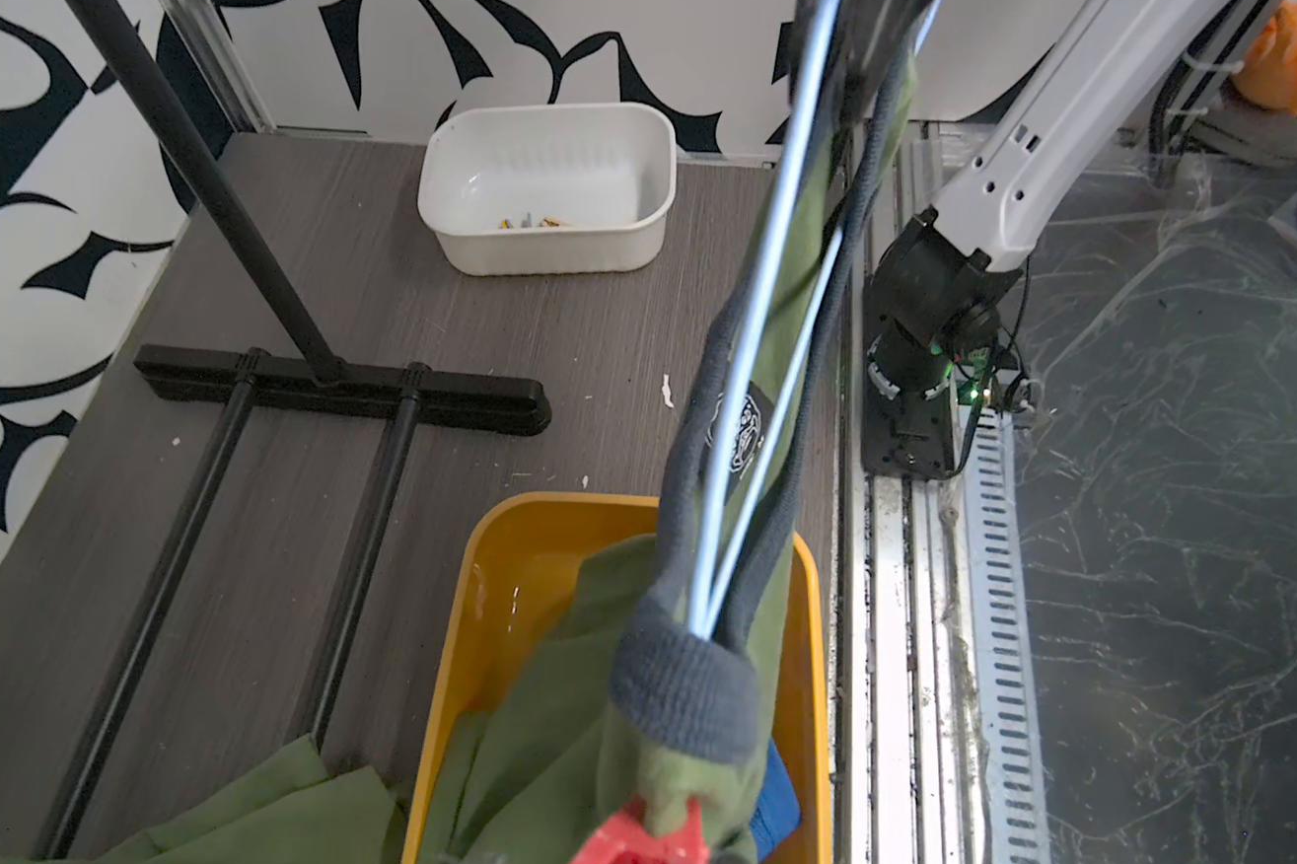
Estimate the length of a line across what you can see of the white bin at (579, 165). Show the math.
Real size ≈ 17.8 cm
Edge pixels: (545, 106), (550, 272)
Size in the image = sqrt((550 - 545)^2 + (272 - 106)^2) = 166 px
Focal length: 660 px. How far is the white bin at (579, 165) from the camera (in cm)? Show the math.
Distance from the camera = focal length * real size / size in the image = 660 * 17.8 / 166 = 70.8 cm
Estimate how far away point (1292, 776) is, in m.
0.442
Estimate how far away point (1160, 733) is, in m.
0.459
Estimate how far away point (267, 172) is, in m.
0.768
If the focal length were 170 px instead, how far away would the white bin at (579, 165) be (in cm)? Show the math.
Distance from the camera = focal length * real size / size in the image = 170 * 17.8 / 166 = 18.2 cm
